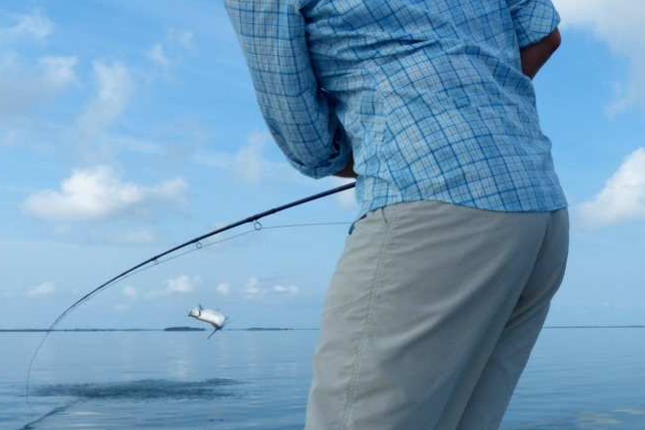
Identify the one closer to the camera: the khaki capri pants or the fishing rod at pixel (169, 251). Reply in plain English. Weighing the khaki capri pants against the fishing rod at pixel (169, 251) for camera distance, the nearer is the khaki capri pants.
